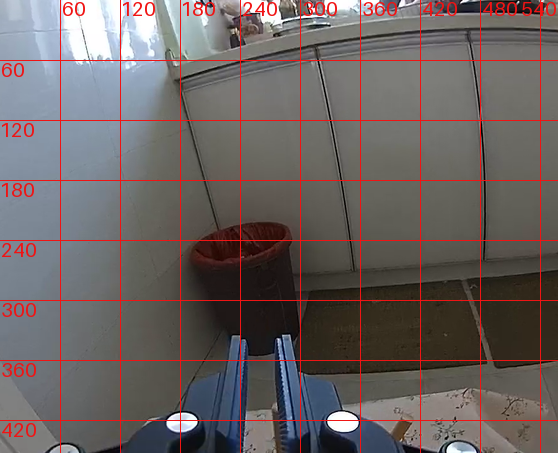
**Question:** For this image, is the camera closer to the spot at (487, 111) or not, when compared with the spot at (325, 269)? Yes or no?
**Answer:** Yes

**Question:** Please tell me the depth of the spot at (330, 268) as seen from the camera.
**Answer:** 1164 millimetres

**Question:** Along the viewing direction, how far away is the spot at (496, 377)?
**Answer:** 723 millimetres

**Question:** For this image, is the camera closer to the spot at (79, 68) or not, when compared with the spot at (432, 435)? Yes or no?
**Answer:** No

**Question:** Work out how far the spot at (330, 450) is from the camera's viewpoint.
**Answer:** 69 millimetres

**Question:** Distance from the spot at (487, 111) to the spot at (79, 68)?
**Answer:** 967 millimetres

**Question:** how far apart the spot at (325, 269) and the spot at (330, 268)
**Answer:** 17 millimetres

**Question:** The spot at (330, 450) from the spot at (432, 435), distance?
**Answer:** 398 millimetres

